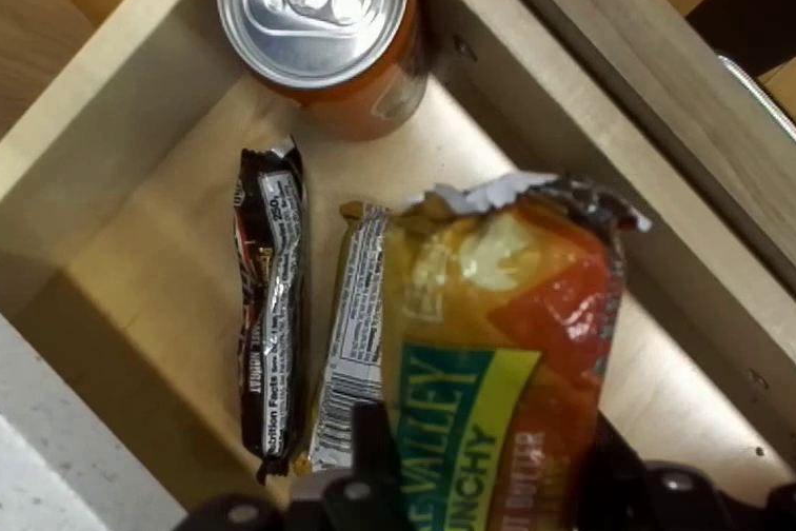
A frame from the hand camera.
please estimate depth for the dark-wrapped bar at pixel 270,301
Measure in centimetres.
Somewhere near 30.3 cm.
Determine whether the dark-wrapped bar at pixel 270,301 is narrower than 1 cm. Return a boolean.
False
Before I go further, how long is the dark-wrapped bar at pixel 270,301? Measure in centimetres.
It measures roughly 13.1 cm.
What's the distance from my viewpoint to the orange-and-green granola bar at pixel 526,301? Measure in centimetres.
12.8 cm.
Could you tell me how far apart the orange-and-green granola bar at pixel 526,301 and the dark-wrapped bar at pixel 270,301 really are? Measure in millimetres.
That's roughly 184 mm.
